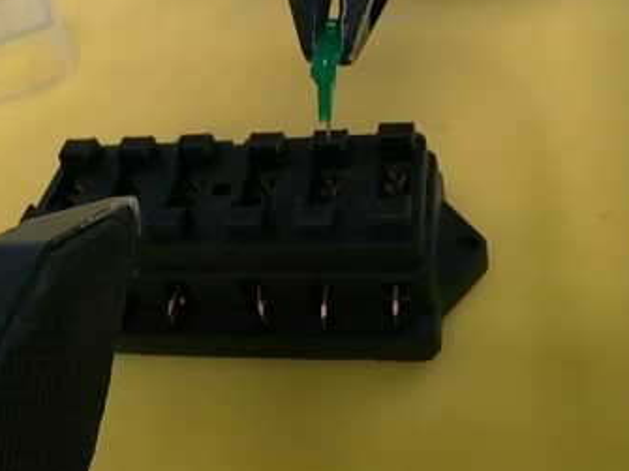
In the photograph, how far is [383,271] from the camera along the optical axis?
0.478ft

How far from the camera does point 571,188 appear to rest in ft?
0.578

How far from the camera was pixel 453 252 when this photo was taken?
0.164 metres

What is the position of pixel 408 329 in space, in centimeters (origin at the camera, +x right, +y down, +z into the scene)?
(1.9, 1.8, 15.2)

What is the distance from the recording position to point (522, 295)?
15.9 centimetres

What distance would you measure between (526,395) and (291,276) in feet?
0.165

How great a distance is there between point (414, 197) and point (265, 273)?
0.034 metres

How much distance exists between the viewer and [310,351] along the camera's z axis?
0.159 meters

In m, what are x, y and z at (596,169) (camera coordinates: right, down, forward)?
(0.068, -0.016, 0.178)

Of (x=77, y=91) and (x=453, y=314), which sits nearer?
(x=453, y=314)

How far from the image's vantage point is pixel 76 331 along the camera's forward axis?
0.081 meters

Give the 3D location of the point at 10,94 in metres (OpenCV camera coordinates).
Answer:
(-0.106, -0.050, 0.254)

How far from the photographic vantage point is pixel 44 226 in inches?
3.39

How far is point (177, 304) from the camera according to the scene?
6.34 inches

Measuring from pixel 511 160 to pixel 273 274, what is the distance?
7.3cm

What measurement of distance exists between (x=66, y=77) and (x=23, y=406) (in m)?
0.207

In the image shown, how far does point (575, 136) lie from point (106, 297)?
0.137 metres

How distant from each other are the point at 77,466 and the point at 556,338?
0.101m

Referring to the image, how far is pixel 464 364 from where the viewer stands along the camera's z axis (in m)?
0.151
